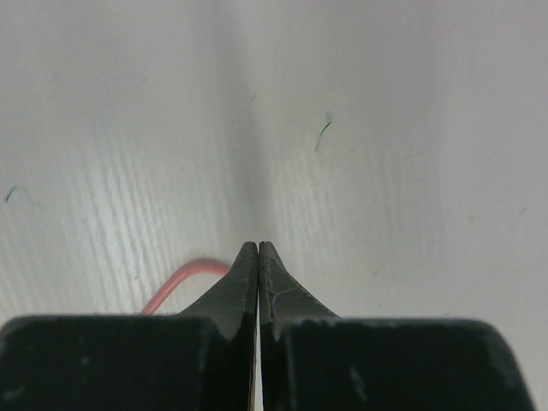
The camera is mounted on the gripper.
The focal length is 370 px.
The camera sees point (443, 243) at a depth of 0.180 meters.
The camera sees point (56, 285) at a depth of 0.163 meters.
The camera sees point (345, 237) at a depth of 0.173 meters.
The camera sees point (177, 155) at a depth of 0.156 meters.
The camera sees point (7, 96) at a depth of 0.144 meters.
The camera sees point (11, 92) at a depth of 0.144 meters.
